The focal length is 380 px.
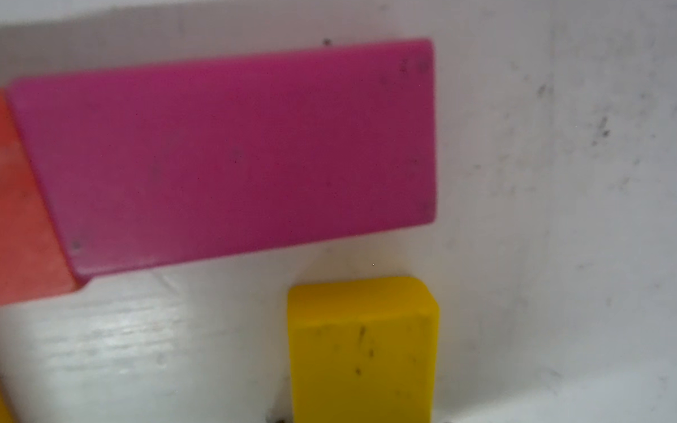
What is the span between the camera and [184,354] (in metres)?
0.083

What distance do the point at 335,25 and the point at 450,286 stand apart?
0.188 ft

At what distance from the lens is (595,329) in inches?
3.87

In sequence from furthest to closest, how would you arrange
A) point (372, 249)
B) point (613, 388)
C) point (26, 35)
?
point (613, 388), point (372, 249), point (26, 35)

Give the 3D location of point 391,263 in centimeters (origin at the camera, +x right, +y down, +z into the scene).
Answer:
(1.2, 1.1, 8.4)

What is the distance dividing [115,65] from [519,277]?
0.092 metres

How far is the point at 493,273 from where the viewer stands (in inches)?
3.49

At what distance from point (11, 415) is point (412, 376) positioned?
85 mm

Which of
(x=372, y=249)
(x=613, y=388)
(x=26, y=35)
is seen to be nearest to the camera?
(x=26, y=35)

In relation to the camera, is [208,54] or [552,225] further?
[552,225]

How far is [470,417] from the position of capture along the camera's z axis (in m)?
0.101

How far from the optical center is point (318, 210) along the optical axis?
6.2 cm

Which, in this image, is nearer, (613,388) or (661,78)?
(661,78)

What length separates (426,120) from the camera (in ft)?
0.199

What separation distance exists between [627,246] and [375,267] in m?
0.064

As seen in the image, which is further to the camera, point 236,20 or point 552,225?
point 552,225

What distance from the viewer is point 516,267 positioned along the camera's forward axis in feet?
0.292

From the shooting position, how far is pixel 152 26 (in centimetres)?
6.4

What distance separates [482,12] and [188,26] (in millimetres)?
52

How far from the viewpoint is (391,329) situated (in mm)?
73

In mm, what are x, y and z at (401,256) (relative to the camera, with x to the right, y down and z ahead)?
(14, 9, 84)

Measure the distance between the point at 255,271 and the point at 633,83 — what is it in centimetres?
8.8

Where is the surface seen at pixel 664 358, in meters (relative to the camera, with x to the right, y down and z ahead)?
(0.094, 0.040, 0.105)
